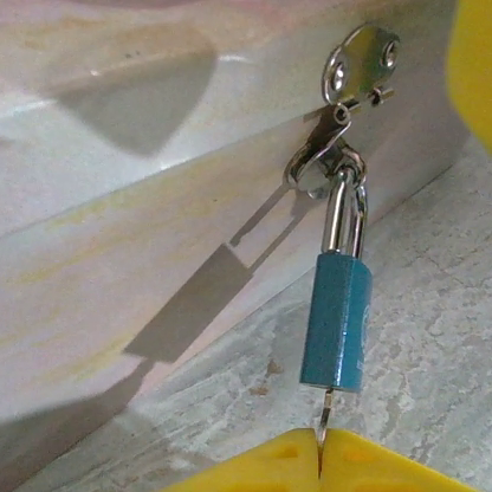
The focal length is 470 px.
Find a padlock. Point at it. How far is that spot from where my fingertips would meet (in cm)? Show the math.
Where the fingertips would meet: at (319, 459), depth ≈ 9.3 cm
Padlock: at (340, 304), depth ≈ 8.8 cm
Ahead = object depth − fingertip depth = 8.8 − 9.3 = -0.5 cm
Right of the fingertips ≈ 0.4 cm
Down from the fingertips ≈ -3.1 cm
Straight-line distance = √(ahead² + right² + down²) = √((-0.5)² + 0.4² + (-3.1)²) = 3.2 cm
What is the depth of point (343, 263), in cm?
8.9
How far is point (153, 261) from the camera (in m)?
0.077
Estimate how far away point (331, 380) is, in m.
0.084
